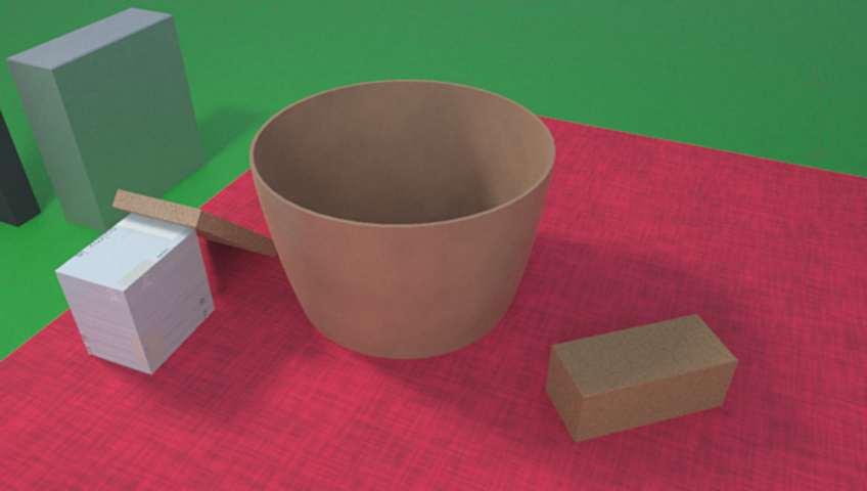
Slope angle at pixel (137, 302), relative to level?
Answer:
90°
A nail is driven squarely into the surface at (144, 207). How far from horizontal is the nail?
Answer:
45°
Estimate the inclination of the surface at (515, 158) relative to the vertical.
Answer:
7°
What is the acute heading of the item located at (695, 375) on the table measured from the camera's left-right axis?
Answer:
16°
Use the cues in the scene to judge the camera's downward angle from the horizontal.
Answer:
36°
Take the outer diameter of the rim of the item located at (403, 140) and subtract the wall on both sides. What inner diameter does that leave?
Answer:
25 cm
